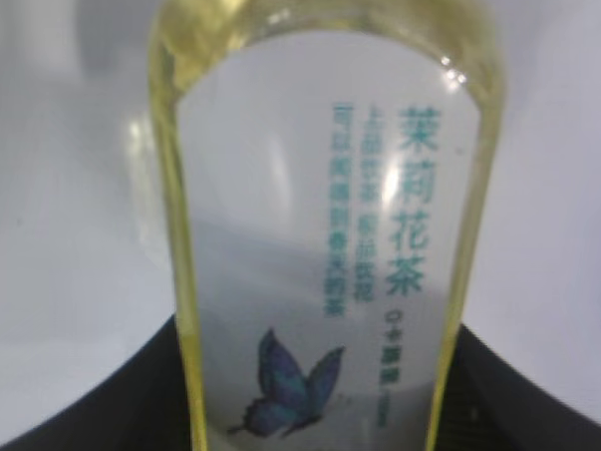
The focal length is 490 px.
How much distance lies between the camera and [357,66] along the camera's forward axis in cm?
6.1

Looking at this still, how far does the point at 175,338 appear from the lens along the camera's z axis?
9.9cm

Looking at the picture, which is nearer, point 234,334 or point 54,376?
point 234,334

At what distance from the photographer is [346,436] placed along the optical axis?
0.268 ft

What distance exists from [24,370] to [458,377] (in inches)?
5.25

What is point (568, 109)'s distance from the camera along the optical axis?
0.146 meters

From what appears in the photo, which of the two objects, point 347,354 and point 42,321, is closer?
point 347,354

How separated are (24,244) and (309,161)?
0.114m

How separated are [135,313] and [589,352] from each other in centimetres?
15.3

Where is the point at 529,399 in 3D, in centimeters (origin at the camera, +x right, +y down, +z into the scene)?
(3.6, 2.7, 7.8)

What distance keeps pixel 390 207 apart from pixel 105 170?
0.100 m

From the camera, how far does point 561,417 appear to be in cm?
7.3

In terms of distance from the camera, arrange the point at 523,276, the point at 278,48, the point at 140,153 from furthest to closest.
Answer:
the point at 523,276
the point at 140,153
the point at 278,48

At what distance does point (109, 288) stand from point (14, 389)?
0.045m

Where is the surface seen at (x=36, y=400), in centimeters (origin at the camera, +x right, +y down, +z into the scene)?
(-8.3, 5.5, 15.9)

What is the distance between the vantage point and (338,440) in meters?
0.082

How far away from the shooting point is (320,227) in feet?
0.224

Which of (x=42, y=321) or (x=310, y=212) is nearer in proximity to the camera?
(x=310, y=212)

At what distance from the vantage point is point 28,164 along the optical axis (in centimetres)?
13.8

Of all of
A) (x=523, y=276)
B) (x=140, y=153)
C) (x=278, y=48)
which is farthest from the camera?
(x=523, y=276)

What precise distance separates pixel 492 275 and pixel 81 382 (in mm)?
136

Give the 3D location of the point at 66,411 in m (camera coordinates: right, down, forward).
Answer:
(-0.035, 0.028, 0.076)

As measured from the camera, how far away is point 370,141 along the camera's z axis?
6.4cm
